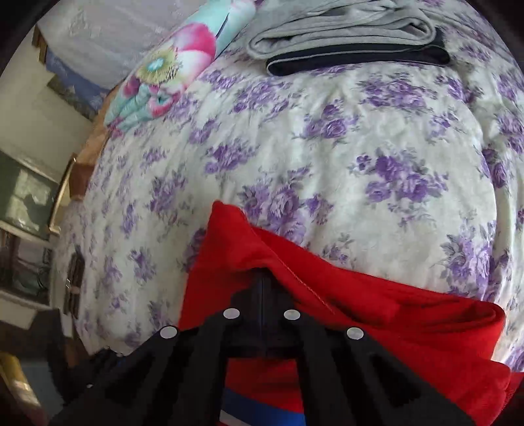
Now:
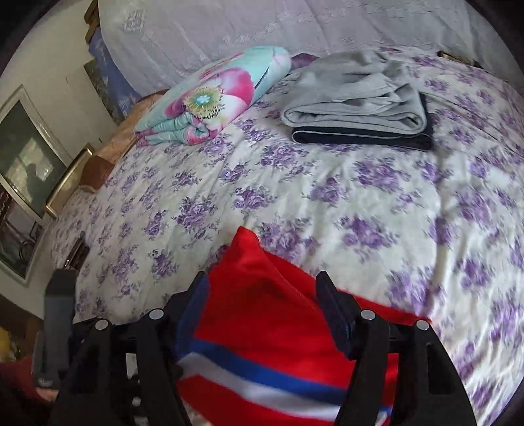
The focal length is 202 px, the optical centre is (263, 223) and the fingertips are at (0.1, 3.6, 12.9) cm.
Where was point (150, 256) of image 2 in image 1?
[130, 258]
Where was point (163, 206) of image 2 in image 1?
[133, 195]
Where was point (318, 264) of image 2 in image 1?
[334, 239]
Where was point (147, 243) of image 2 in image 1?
[124, 244]
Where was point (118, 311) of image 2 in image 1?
[113, 328]
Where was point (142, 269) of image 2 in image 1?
[125, 276]
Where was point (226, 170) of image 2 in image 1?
[194, 131]
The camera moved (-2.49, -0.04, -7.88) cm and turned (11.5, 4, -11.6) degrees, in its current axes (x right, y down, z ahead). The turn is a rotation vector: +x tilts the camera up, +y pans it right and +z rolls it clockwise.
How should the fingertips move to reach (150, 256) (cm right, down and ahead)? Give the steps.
Match in image 1: (130, 258)
Lens distortion: too large to triangulate
Depth by eye ≈ 27.9 cm
Right of the camera ≈ -17.8 cm
Down from the camera ≈ 5.2 cm
Offset = (right, down, depth) - fingertips = (-17.8, 5.2, 27.9) - (0.1, 3.6, 12.9) = (-17.9, 1.6, 15.0) cm
Between the fingers? no
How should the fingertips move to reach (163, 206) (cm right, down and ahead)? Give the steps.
Match in image 1: (133, 195)
Lens distortion: too large to triangulate
Depth by eye ≈ 32.2 cm
Right of the camera ≈ -17.4 cm
Down from the camera ≈ -3.0 cm
Offset = (right, down, depth) - fingertips = (-17.4, -3.0, 32.2) - (0.1, 3.6, 12.9) = (-17.5, -6.6, 19.3) cm
Between the fingers? no
